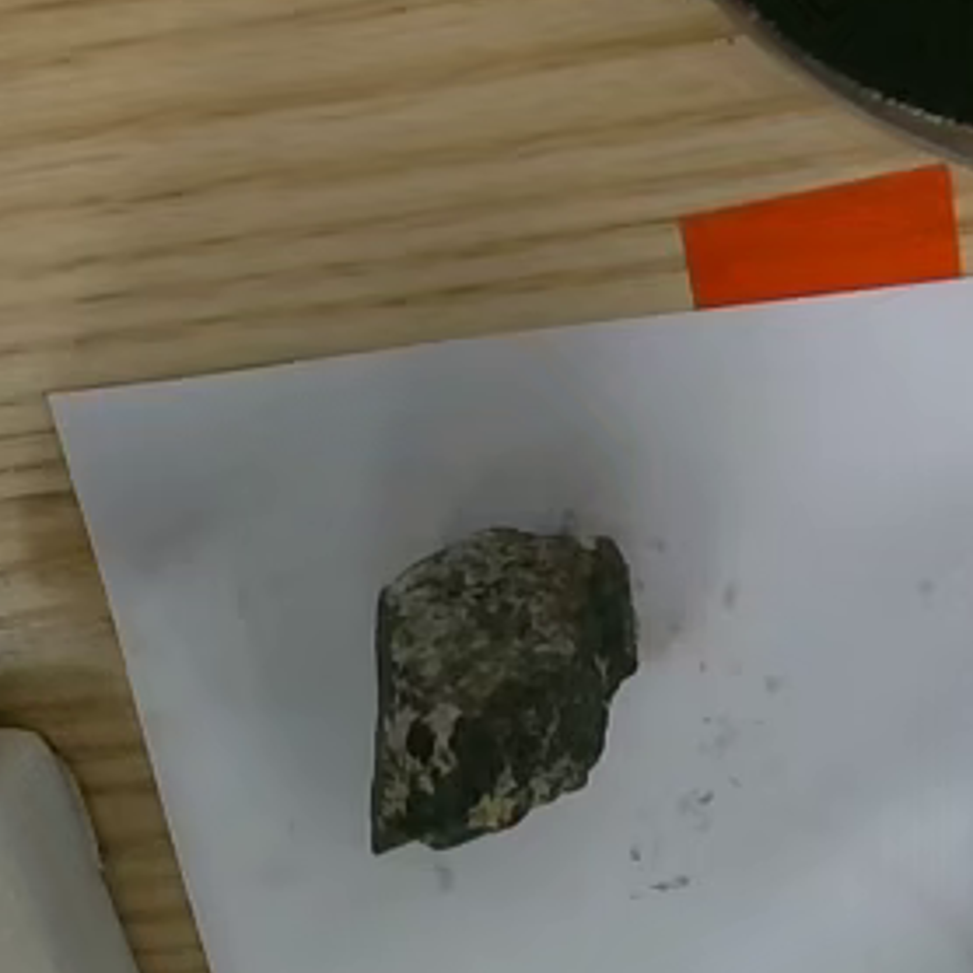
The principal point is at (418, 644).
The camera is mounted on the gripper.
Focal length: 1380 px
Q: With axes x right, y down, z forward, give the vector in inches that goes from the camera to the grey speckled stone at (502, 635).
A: (0.3, 0.0, 4.2)
